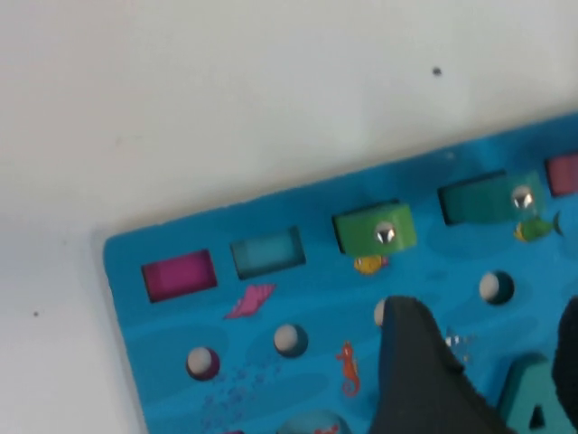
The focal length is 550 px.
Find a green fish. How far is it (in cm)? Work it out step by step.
Pixel: (528, 231)
Edge pixels: (514, 232), (558, 224)
Apparent size = sqrt((558 - 514)^2 + (232 - 224)^2) = 45 px
True size ≈ 1.7 cm
Depth = focal length * true size / apparent size = 550 * 1.7 / 45 = 20.8 cm
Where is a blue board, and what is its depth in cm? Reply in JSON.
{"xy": [262, 388], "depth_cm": 20.7}
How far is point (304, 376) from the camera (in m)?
0.208
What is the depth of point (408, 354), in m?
0.086
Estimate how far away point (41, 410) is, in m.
0.221
